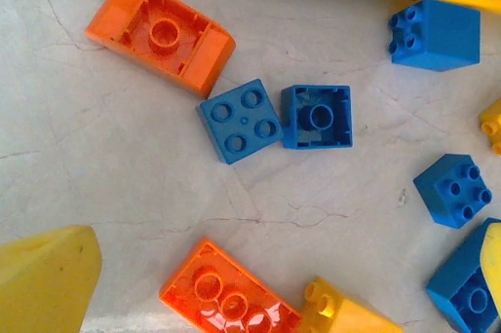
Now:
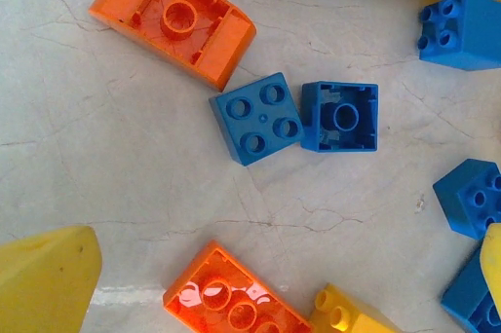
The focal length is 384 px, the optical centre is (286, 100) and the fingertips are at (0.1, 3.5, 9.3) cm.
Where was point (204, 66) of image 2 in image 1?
[188, 76]
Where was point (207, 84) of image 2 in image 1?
[192, 92]
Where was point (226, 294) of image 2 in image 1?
[218, 286]
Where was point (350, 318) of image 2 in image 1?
[335, 304]
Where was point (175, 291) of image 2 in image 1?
[170, 283]
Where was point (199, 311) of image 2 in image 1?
[193, 302]
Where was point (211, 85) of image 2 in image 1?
[196, 92]
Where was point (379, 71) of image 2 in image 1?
[354, 75]
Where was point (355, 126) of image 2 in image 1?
[330, 124]
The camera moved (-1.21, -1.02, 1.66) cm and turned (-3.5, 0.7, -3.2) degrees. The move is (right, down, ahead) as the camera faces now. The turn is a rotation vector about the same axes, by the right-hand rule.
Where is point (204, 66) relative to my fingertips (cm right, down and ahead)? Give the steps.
In image 1: (188, 76)
Lens distortion: small
With the camera's turn undone = (188, 76) rotated by (3.5, -0.7, 3.2) degrees = (185, 47)
Shift in x = 185 - 204 = -19 px
Pixels from centre = 185 - 286 = -101 px
Depth = (focal length * move right - pixels from centre * move ahead) / shift = (384 * (-1.21) - (-101) * 1.66) / (-19) = (-464.64 - (-167.66)) / (-19) = -296.98 / (-19) = 15.6 cm
Right of the camera = (x - centre x) * depth / focal length = (204 - 286) * 15.6 / 384 = -3.3 cm
Down from the camera = (y - centre y) * depth / focal length = (66 - 100) * 15.6 / 384 = -1.4 cm
From the fingertips = (right, down, depth) - fingertips = (-3.3, -1.4, 15.6) - (0.1, 3.5, 9.3) = (-3.4, -4.9, 6.3) cm
Between the fingers? no
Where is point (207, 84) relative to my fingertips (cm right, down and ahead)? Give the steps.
In image 1: (192, 92)
Lens distortion: small
With the camera's turn undone = (192, 92) rotated by (3.5, -0.7, 3.2) degrees = (188, 63)
Shift in y = 63 - 84 = -21 px
Pixels from centre = 63 - 100 = -37 px
Depth = (focal length * move down - pixels from centre * move ahead) / shift = (384 * (-1.02) - (-37) * 1.66) / (-21) = (-391.68 - (-61.42)) / (-21) = -330.26 / (-21) = 15.7 cm
Right of the camera = (x - centre x) * depth / focal length = (207 - 286) * 15.7 / 384 = -3.2 cm
Down from the camera = (y - centre y) * depth / focal length = (84 - 100) * 15.7 / 384 = -0.7 cm
From the fingertips = (right, down, depth) - fingertips = (-3.2, -0.7, 15.7) - (0.1, 3.5, 9.3) = (-3.3, -4.2, 6.4) cm
Between the fingers? no
